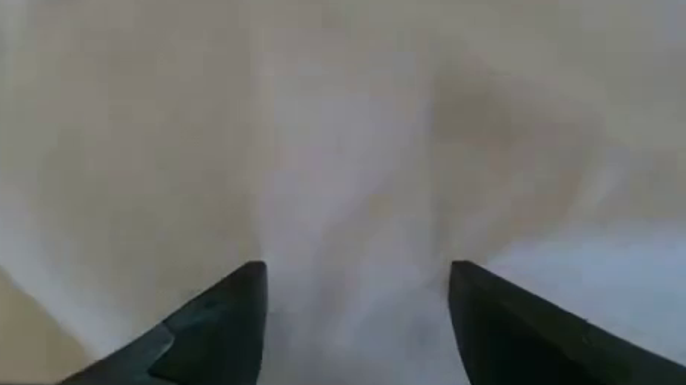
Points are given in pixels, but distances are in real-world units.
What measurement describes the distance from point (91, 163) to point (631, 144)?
0.141 m

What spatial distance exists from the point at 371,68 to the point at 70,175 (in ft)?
0.276

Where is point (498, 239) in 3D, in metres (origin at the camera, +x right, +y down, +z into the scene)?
(0.038, 0.012, 0.120)

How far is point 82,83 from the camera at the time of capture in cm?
12.8

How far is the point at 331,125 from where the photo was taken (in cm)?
12.7

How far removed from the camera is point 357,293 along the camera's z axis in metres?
0.116

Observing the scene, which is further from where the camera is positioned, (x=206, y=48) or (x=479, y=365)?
(x=206, y=48)

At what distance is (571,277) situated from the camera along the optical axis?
0.119 m

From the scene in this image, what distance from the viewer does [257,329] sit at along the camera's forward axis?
89 millimetres

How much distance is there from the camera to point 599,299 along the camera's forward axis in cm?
11.8

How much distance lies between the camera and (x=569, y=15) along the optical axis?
13.9 cm

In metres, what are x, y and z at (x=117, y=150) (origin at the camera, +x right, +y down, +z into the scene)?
(-0.059, -0.011, 0.124)

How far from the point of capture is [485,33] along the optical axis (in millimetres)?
136

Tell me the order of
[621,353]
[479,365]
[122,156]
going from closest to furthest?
[621,353], [479,365], [122,156]

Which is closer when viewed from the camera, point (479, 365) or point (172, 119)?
point (479, 365)

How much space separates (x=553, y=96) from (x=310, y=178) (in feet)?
0.226

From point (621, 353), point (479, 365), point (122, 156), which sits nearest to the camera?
point (621, 353)

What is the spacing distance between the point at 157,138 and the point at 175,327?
0.070 m

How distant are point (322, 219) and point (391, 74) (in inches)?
1.75

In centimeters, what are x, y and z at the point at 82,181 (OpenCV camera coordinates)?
(-6.7, -0.3, 12.1)

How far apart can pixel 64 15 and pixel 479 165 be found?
0.401ft

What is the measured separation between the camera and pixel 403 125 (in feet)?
0.419
